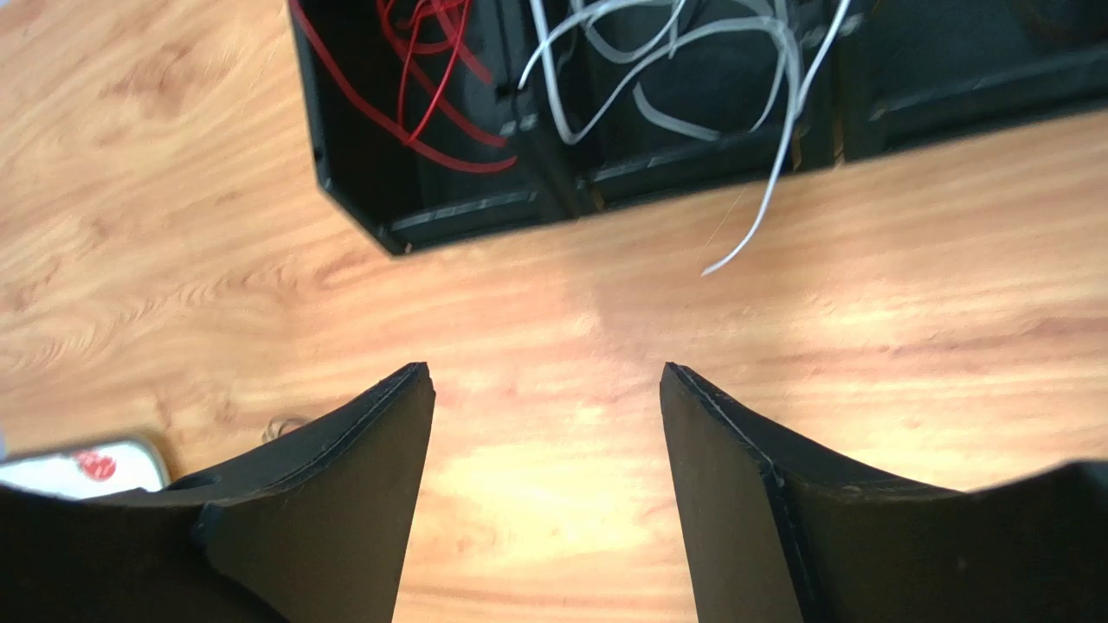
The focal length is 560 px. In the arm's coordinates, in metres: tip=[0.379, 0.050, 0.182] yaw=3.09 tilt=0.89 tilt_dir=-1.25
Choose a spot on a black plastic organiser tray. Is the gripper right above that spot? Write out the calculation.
Black plastic organiser tray: pixel (1021, 72)
Going straight down, the gripper lands at: (675, 320)
Offset right in the image ≈ 0.131 m
Offset up in the image ≈ 0.095 m
Image right, in the arm's axes = (cos(yaw), sin(yaw)) = (cos(3.09), sin(3.09)) = (-0.999, 0.052)
Image up, in the arm's axes = (-sin(yaw), cos(yaw)) = (-0.052, -0.999)
Move = offset right × image right + offset up × image up = 0.131 × (-0.999, 0.052) + 0.095 × (-0.052, -0.999) = (-0.136, -0.088) m
New position = tip + move = (0.379, 0.050) + (-0.136, -0.088) = (0.243, -0.038) m
Distance to move = √((-0.136)² + (-0.088)²) = 0.162 m
Lined up (within 0.02 m)? 0.162 ≥ 0.02, so no
